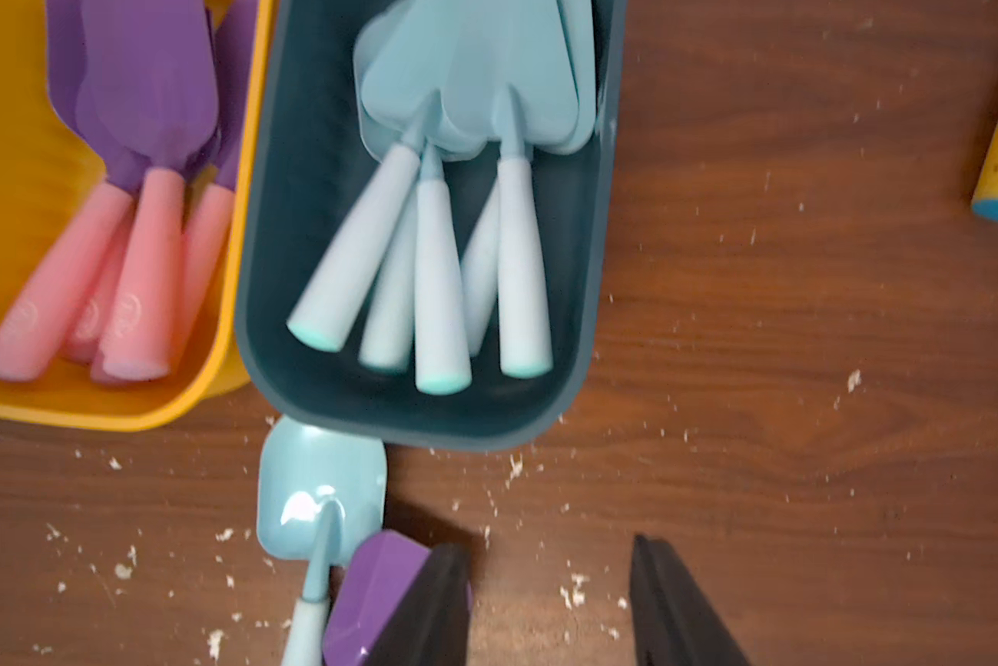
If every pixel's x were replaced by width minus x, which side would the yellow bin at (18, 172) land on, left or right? right
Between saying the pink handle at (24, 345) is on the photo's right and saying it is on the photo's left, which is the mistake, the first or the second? the first
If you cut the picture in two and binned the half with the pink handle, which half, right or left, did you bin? left
